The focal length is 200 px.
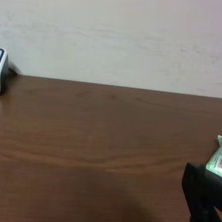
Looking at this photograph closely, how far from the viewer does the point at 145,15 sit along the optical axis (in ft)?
1.791

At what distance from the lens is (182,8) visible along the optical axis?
1.815 ft

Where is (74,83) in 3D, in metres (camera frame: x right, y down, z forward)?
(-0.110, -0.082, 0.589)

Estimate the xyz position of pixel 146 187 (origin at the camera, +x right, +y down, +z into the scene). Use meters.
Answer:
(0.052, 0.116, 0.316)

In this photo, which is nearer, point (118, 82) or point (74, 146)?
point (74, 146)

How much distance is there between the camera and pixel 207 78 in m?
0.657

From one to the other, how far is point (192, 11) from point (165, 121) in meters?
0.303

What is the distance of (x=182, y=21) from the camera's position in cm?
56.7

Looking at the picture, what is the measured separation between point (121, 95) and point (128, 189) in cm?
31.1

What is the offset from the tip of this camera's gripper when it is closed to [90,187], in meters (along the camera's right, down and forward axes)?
(-0.015, 0.077, 0.199)

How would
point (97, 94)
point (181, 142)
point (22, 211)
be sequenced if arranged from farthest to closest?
point (97, 94) → point (181, 142) → point (22, 211)

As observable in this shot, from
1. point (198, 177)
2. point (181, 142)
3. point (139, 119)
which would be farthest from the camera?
point (139, 119)

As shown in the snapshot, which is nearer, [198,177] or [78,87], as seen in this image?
[198,177]

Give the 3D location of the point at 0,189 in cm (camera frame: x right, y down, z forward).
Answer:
(-15.0, 10.8, 25.2)

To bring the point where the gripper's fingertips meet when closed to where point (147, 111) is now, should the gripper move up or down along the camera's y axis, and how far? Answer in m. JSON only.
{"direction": "up", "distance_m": 0.034}

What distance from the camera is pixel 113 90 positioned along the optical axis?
59.4 cm

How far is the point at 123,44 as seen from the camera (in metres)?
0.574

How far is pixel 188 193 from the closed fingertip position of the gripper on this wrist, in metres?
0.051

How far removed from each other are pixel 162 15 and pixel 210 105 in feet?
0.954

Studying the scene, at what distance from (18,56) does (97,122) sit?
1.053ft

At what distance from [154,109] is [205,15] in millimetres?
285

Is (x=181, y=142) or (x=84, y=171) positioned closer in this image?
(x=84, y=171)

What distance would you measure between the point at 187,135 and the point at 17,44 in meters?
0.496

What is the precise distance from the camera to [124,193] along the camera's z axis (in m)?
0.297

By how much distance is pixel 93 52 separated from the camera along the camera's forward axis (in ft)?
1.877

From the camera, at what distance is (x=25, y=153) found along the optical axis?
31.7 cm

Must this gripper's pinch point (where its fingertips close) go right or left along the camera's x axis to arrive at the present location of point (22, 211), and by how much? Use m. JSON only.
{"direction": "left", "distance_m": 0.095}
